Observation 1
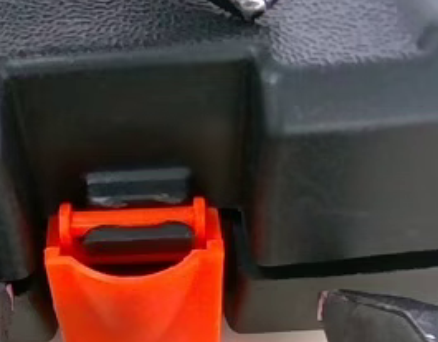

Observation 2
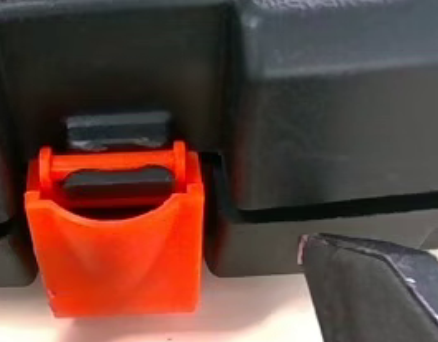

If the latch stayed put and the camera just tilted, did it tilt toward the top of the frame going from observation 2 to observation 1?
yes
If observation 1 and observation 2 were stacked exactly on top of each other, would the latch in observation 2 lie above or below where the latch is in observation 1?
above
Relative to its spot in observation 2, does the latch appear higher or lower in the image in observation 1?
lower
